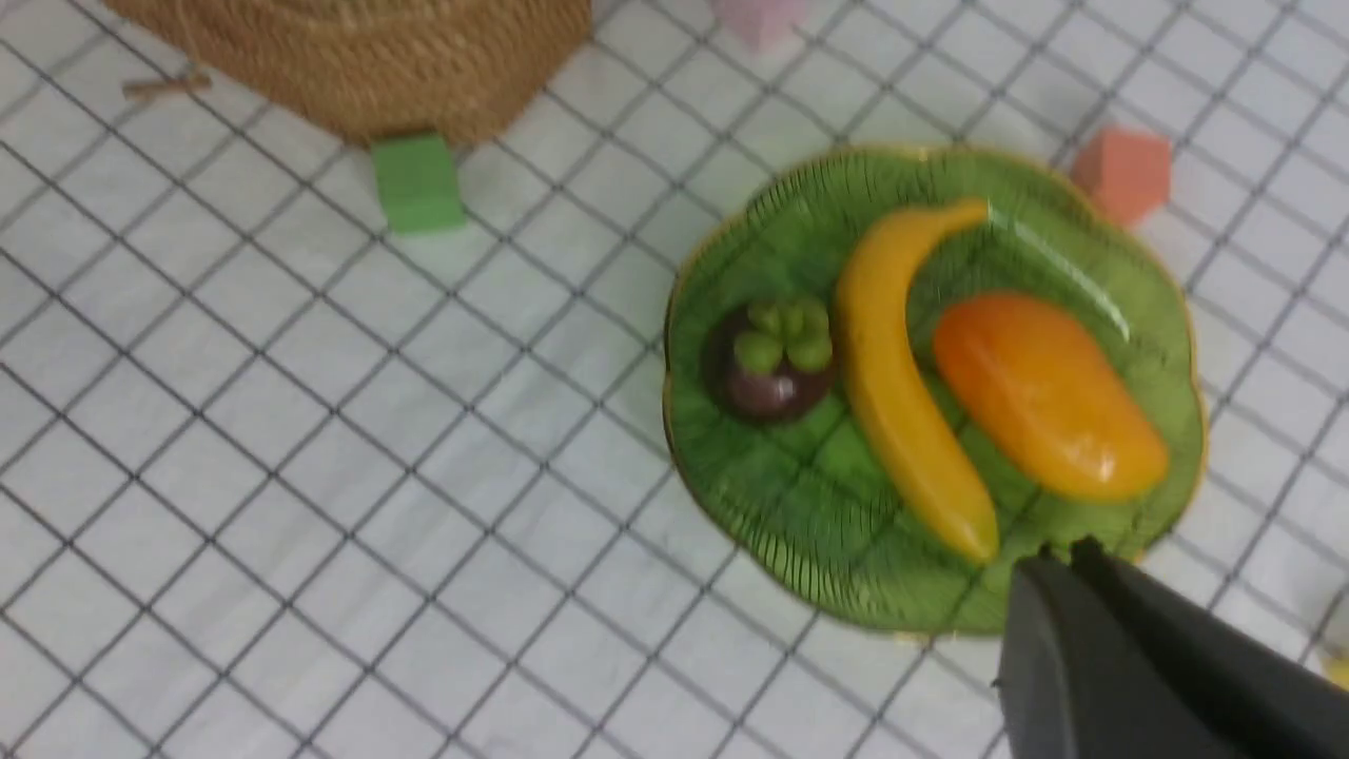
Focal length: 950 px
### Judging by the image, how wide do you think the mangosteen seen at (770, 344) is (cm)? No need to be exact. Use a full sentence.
Measured across, the mangosteen seen at (770, 344) comes to 6 centimetres.

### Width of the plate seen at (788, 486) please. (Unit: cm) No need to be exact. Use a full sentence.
The plate seen at (788, 486) has a width of 25 centimetres.

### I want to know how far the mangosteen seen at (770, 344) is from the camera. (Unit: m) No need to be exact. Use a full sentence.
Along the camera's viewing axis, the mangosteen seen at (770, 344) is 0.42 metres out.

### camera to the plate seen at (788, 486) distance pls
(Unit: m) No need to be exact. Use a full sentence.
From the lens, the plate seen at (788, 486) is about 0.46 metres away.

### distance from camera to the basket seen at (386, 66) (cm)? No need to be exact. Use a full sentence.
The camera sees the basket seen at (386, 66) at a depth of 41 centimetres.

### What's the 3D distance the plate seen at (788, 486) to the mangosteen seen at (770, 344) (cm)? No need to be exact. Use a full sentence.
The actual distance between the plate seen at (788, 486) and the mangosteen seen at (770, 344) is close to 8 centimetres.

